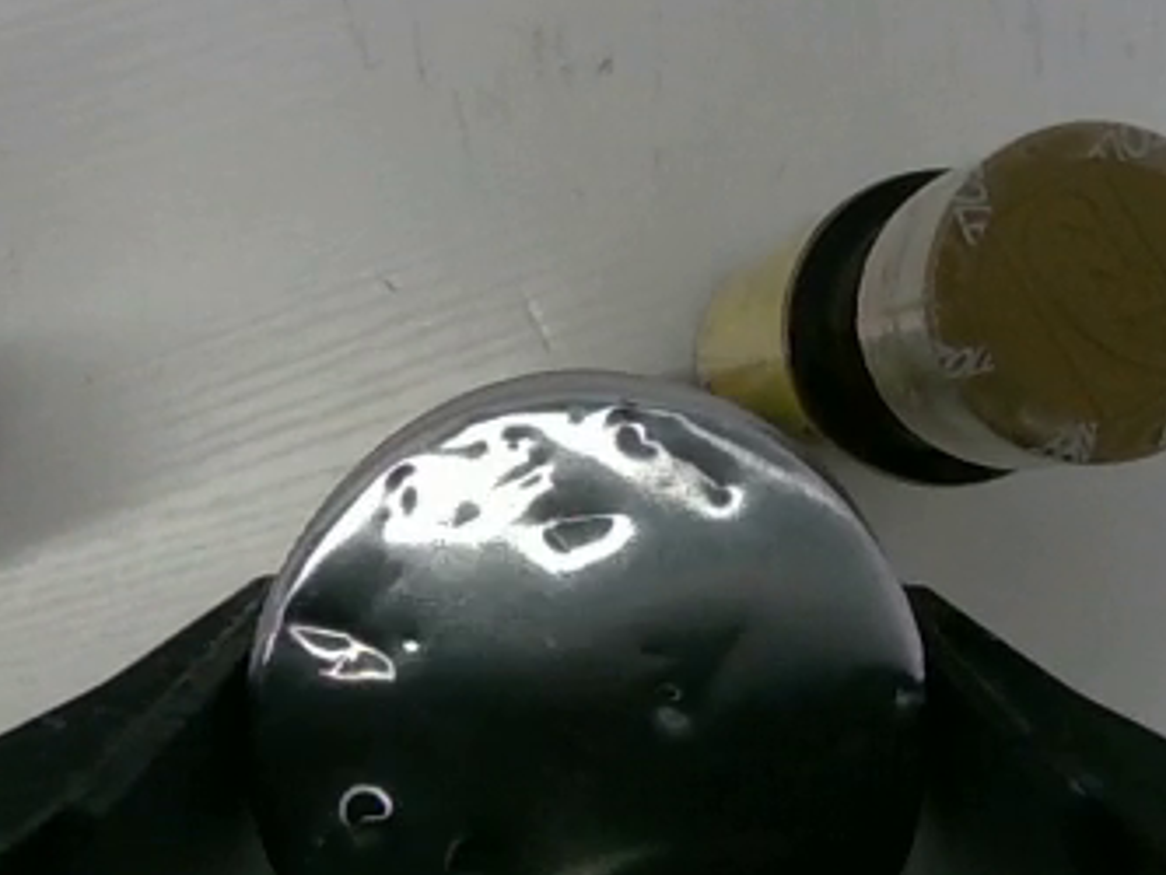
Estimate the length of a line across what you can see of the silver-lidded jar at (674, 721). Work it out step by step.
Physical size ≈ 5.4 cm
Opposite edges: (250, 721), (919, 721)
Size in the image = 919 − 250 = 669 px
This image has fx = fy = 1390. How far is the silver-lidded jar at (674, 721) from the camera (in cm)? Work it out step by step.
Depth = focal length × physical size / size in the image = 1390 × 5.4 / 669 = 11.2 cm
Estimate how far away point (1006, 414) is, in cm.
10.9
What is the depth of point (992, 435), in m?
0.112
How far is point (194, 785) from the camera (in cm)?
10.8
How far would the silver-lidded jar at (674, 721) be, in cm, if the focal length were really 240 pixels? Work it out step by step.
Depth = focal length × physical size / size in the image = 240 × 5.4 / 669 = 1.9 cm
